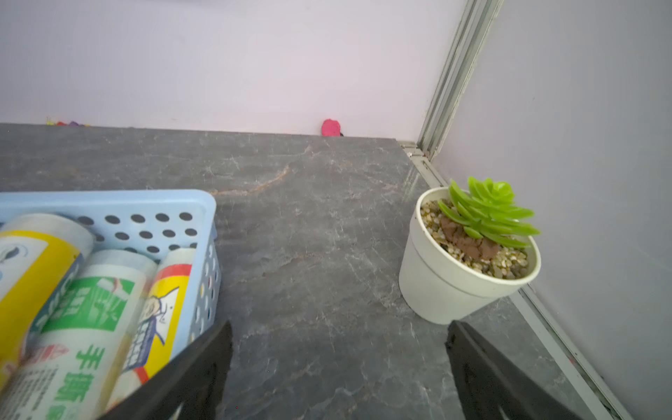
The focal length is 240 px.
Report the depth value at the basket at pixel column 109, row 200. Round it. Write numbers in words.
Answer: Sixteen centimetres.
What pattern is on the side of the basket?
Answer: Rows of small holes
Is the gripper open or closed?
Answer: Open
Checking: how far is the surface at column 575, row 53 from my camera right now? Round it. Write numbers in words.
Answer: Twenty-seven centimetres.
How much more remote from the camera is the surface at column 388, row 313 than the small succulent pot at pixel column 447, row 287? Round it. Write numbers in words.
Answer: Four centimetres.
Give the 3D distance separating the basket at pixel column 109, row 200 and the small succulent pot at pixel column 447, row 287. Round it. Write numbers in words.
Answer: Twenty-four centimetres.
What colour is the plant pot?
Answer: The plant pot is white.
